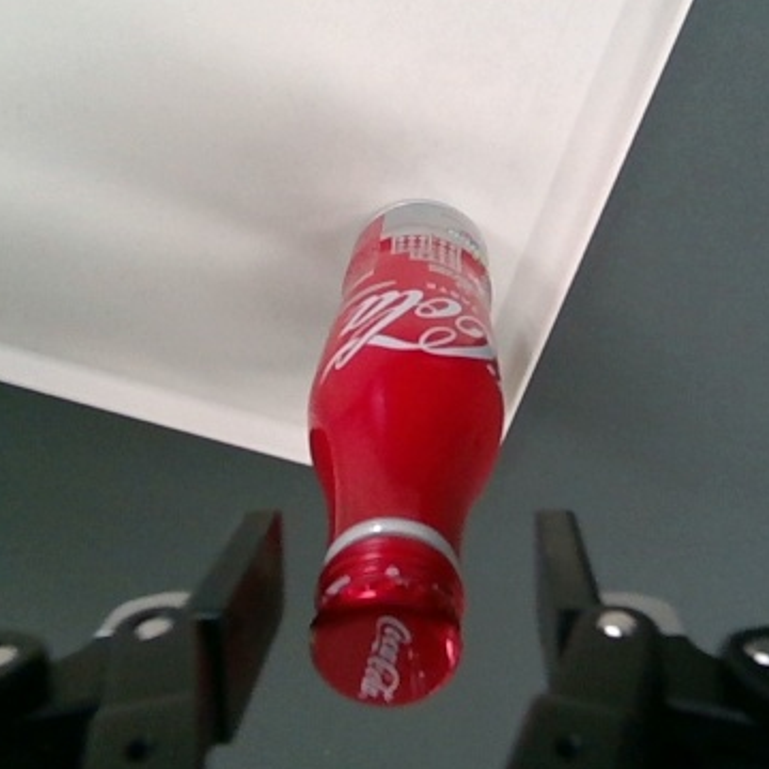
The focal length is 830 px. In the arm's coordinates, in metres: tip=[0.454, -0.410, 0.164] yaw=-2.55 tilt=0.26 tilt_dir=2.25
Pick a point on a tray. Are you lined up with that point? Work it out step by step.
Tray: pixel (75, 75)
Going straight down, the gripper lands at: (396, 550)
Offset right in the picture ≈ -0.110 m
Offset up in the picture ≈ 0.067 m
Picture right, in the arm's axes = (cos(yaw), sin(yaw)) = (cos(-2.55), sin(-2.55)) = (-0.830, -0.558)
Picture up, in the arm's axes = (-sin(yaw), cos(yaw)) = (0.558, -0.830)
Move = offset right * picture right + offset up * picture up = -0.110 * (-0.830, -0.558) + 0.067 * (0.558, -0.830) = (0.129, 0.006) m
Goal = tip + move = (0.454, -0.410) + (0.129, 0.006) = (0.583, -0.404) m
Distance to move = sqrt(0.129^2 + 0.006^2) = 0.129 m
Lined up (within 0.02 m)? 0.129 >= 0.02, so no
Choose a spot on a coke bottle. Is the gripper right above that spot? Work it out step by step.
Coke bottle: pixel (402, 438)
Going straight down, the gripper lands at: (396, 550)
Offset right in the picture ≈ 0.001 m
Offset up in the picture ≈ 0.010 m
Picture right, in the arm's axes = (cos(yaw), sin(yaw)) = (cos(-2.55), sin(-2.55)) = (-0.830, -0.558)
Picture up, in the arm's axes = (-sin(yaw), cos(yaw)) = (0.558, -0.830)
Move = offset right * picture right + offset up * picture up = 0.001 * (-0.830, -0.558) + 0.010 * (0.558, -0.830) = (0.005, -0.009) m
Goal = tip + move = (0.454, -0.410) + (0.005, -0.009) = (0.459, -0.419) m
Distance to move = sqrt(0.005^2 + (-0.009)^2) = 0.010 m
Lined up (within 0.02 m)? 0.010 < 0.02, so yes
